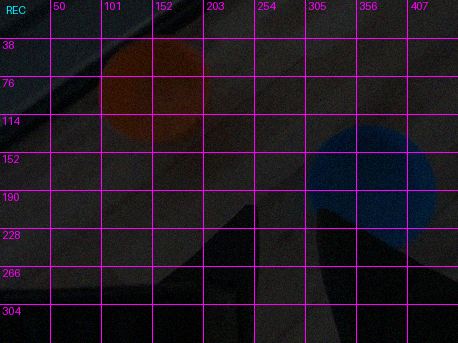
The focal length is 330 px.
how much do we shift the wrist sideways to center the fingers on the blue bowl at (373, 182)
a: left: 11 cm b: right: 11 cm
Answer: b
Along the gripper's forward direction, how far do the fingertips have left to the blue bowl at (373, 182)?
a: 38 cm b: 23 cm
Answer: b
